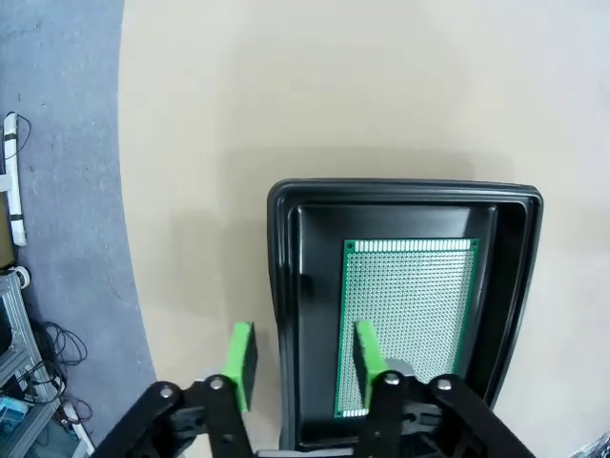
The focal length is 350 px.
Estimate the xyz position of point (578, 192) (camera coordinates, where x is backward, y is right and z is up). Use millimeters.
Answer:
(-186, 191, 29)

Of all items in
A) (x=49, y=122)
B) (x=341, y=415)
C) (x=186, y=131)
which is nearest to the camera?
(x=186, y=131)

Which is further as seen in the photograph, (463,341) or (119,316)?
(119,316)

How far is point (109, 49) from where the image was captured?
0.875m

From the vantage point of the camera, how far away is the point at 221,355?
187mm

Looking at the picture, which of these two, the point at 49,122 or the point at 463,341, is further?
the point at 49,122

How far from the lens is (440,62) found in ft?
0.524

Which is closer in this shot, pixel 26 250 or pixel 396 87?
pixel 396 87

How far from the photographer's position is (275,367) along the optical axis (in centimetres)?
19.2

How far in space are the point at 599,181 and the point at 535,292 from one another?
3.92 inches

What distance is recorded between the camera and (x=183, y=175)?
0.162 metres

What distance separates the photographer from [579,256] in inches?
7.81

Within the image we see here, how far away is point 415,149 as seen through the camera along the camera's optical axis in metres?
0.170

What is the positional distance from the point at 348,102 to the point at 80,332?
1.354m

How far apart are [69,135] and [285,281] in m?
1.156

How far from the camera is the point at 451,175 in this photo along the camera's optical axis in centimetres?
17.5

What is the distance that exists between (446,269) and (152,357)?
0.592 feet

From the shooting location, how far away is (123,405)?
117.5 centimetres

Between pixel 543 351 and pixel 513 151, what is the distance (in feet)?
0.530

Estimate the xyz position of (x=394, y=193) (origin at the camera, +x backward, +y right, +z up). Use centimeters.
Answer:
(-14.2, 3.7, 1.7)

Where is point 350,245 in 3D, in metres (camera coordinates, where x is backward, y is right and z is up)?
(-0.174, 0.023, -0.006)

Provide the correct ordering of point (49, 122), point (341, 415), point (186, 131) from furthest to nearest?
point (49, 122), point (341, 415), point (186, 131)

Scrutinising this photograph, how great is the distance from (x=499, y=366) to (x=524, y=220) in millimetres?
90
